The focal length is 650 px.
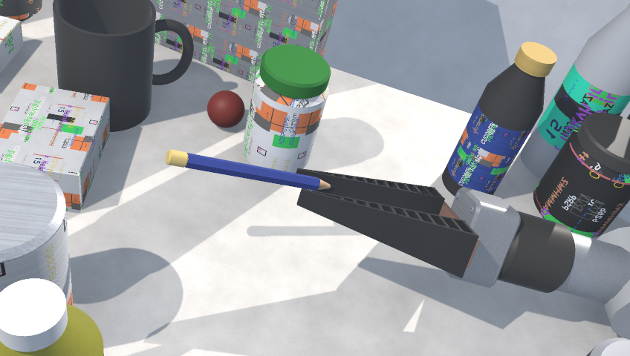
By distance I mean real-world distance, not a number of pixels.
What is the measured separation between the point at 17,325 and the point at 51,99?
0.283m

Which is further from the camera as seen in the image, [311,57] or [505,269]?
[311,57]

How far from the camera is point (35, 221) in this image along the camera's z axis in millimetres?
348

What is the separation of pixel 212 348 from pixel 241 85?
0.981 ft

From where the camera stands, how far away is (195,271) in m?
0.481

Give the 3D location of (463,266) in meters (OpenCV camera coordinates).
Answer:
(0.096, 0.058, 0.419)

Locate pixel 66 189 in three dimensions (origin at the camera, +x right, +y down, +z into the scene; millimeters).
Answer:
(-184, 9, 477)

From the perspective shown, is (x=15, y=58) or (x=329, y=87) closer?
(x=15, y=58)

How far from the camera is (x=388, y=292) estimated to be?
1.661 feet

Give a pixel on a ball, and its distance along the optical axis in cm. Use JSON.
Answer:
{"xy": [226, 109], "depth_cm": 57.7}

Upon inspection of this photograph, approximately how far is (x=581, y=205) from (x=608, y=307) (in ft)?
0.381

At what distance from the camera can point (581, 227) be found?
1.912 feet

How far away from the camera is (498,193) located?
2.037 feet

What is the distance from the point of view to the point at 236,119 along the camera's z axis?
0.586m

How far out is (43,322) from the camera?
0.280 meters

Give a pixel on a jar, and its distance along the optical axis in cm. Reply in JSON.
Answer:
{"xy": [588, 176], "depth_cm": 55.1}

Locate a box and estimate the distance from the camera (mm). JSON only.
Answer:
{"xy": [57, 136], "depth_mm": 489}

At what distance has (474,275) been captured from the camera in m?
0.455

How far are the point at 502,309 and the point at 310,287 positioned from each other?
158mm
